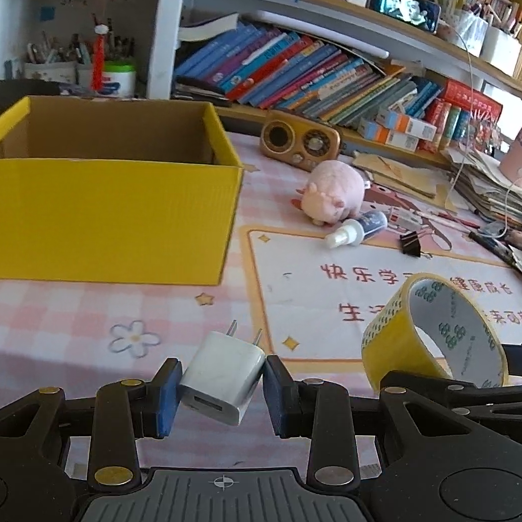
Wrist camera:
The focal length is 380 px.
which is smaller irl, the pink plush pig or the white charger cube @ (219, 380)
The white charger cube.
Judging by depth from the camera, is the white charger cube @ (219, 380) closer or farther than the yellow tape roll?
Closer.
The spot occupied by the pink plush pig @ (334, 189) is where the white charger cube @ (219, 380) needs to end up; what move in the camera's left/right, up/down and forward/back directions gets it there? I need it in centimetres. Roughly is fine.
14 cm right, 14 cm up, 31 cm forward.
Direction check: does moving the yellow cardboard box @ (71, 189) to the pink plush pig mean going left or right in the image?
Right.
Is the white charger cube @ (219, 380) sitting left or right of the yellow tape roll in the photo?
Left.
Against the pink plush pig, is the yellow cardboard box @ (71, 189) farther from or nearer to the camera? Reply farther or closer.
Closer.
